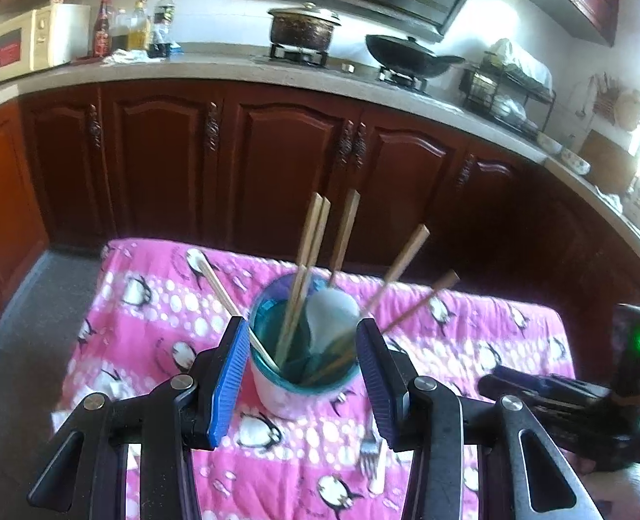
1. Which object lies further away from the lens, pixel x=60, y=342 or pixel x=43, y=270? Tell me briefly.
Given pixel x=60, y=342 and pixel x=43, y=270, the farther one from the lens is pixel x=43, y=270.
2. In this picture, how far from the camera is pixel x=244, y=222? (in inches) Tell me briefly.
Looking through the camera, pixel x=244, y=222 is about 40.1 inches away.
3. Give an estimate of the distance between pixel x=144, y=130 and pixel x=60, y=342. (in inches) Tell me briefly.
Between pixel x=144, y=130 and pixel x=60, y=342, the distance is 30.6 inches.
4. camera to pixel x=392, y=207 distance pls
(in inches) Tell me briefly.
The range from the camera to pixel x=392, y=207 is 40.6 inches.
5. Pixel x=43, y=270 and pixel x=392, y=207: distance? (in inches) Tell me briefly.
The 3D distance between pixel x=43, y=270 and pixel x=392, y=207 comes to 57.9 inches.
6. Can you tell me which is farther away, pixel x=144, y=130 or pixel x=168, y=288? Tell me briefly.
From the camera's viewpoint, the farther of pixel x=144, y=130 and pixel x=168, y=288 is pixel x=144, y=130.
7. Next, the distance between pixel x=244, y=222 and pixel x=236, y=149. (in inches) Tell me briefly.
The actual distance between pixel x=244, y=222 and pixel x=236, y=149 is close to 10.6 inches.
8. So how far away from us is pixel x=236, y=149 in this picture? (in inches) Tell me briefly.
Seen from the camera, pixel x=236, y=149 lies at a depth of 33.0 inches.
